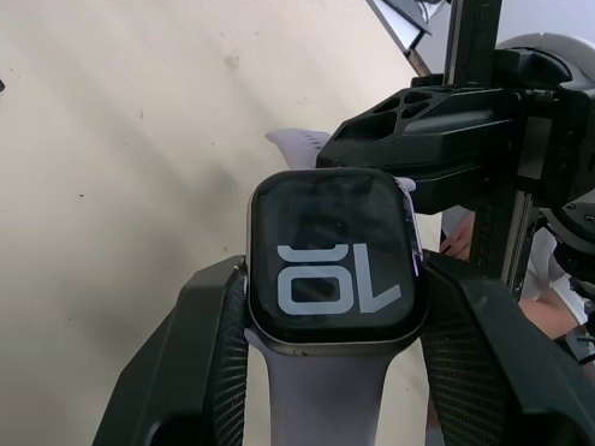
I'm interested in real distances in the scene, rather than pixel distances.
range the spot at x=268, y=316 to the spot at x=549, y=164: 102 mm
range the spot at x=563, y=180 to the spot at x=257, y=259: 100 mm
range the spot at x=125, y=285 to the spot at x=79, y=196: 34 mm
the spot at x=338, y=236 camera depth: 95 mm
